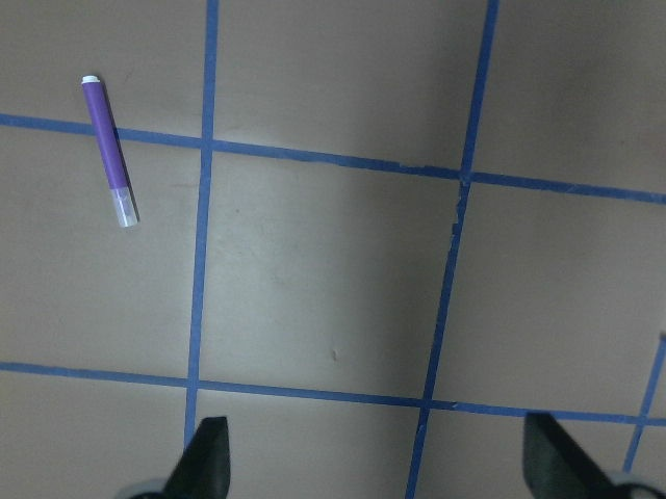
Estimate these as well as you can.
Question: Is the fingertip distance to the purple pen at (98,108) shorter than 26 centimeters? Format: JSON
Answer: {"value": false}

